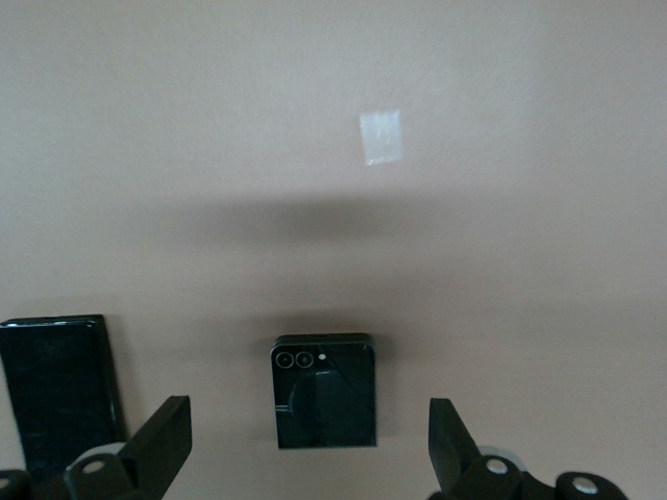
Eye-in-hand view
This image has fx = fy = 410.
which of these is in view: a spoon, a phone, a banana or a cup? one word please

phone

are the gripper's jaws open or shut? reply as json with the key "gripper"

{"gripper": "open"}

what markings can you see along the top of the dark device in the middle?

two round camera-like rings and a small light dot

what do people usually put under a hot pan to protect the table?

a trivet or heat mat

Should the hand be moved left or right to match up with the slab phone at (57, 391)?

left

